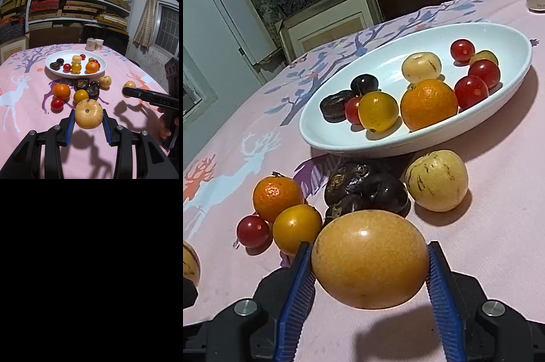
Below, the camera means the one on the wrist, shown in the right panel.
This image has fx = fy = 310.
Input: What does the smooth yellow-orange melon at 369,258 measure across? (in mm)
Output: About 43 millimeters.
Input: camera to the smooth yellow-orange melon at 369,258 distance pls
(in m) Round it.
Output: About 0.10 meters.
